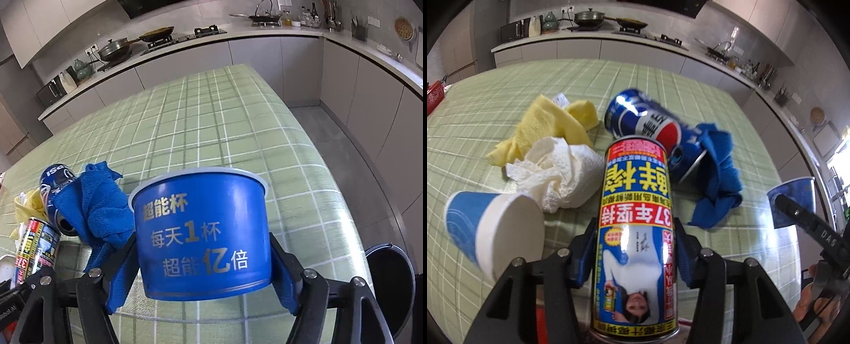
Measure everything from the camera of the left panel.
<question>I need to know: is the surface at (260, 97) over 20 cm from the camera?
1: No 2: Yes</question>
<answer>2: Yes</answer>
<question>I need to know: is the surface at (194, 275) over 10 cm from the camera?
1: Yes 2: No</question>
<answer>2: No</answer>
<question>I need to know: is the surface at (94, 150) over 17 cm from the camera?
1: No 2: Yes</question>
<answer>2: Yes</answer>
<question>I need to know: is the blue paper tub at (202, 238) over 10 cm from the camera?
1: No 2: Yes</question>
<answer>1: No</answer>
<question>I need to know: is the green checked table at (206, 122) over 50 cm from the camera?
1: No 2: Yes</question>
<answer>1: No</answer>
<question>I need to know: is the surface at (330, 65) over 70 cm from the camera?
1: Yes 2: No</question>
<answer>1: Yes</answer>
